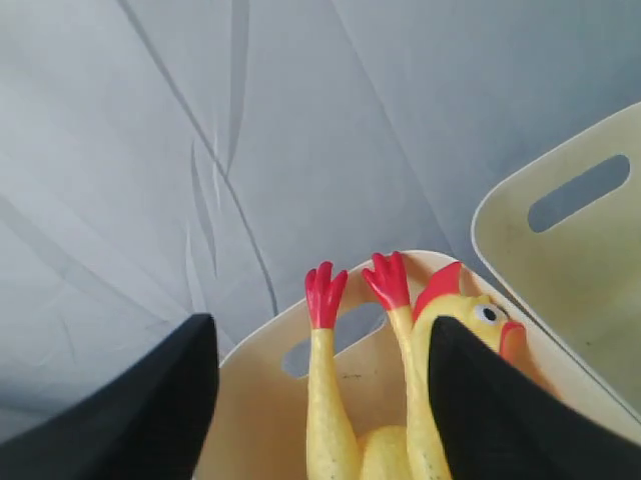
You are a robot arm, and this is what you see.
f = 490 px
Check whether the chicken seen at (395, 452) sits less than 8 centimeters away from the jaw tips. Answer: Nope.
